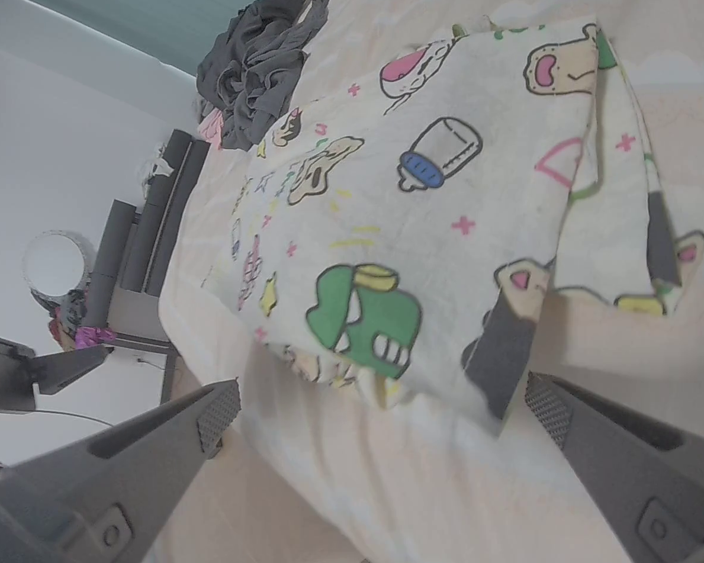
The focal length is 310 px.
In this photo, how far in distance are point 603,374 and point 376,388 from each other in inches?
3.92

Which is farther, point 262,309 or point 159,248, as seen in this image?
point 159,248

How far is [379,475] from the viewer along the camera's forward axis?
15.0cm

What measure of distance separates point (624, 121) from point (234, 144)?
1.680 ft

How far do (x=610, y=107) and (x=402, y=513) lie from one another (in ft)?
0.664

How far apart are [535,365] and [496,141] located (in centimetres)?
8.4

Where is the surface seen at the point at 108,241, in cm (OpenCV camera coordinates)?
(-164.7, -21.2, 176.2)

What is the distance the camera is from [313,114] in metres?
0.183

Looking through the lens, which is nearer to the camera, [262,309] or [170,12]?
[262,309]

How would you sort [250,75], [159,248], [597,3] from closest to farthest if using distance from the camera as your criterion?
[597,3]
[250,75]
[159,248]

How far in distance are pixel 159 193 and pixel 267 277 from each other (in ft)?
7.485

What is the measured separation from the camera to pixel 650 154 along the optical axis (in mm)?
70

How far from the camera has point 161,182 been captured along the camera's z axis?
192.4 centimetres

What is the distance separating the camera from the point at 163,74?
1752mm

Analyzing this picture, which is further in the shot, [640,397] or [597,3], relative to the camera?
[597,3]

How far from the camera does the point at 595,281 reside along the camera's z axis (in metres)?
0.078

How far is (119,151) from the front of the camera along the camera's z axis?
5.916ft

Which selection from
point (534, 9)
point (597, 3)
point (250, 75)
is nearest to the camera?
point (597, 3)

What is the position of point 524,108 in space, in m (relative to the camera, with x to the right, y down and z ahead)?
(0.067, -0.065, 0.095)

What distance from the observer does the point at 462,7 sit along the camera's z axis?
16.3cm

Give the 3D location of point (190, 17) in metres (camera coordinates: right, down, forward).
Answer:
(-1.057, -1.587, 1.361)

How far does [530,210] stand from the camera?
3.64 inches

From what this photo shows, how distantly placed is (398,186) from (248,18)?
2.232 ft
